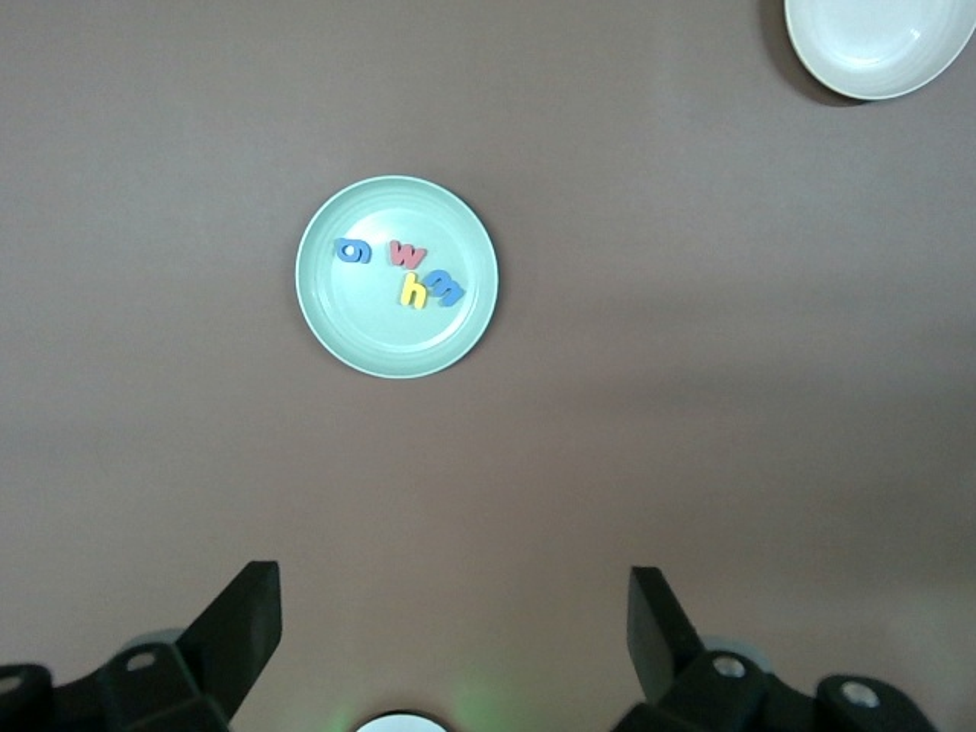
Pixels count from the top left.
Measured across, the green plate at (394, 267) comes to 19.9 cm.
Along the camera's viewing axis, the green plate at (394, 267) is 60.4 cm out.
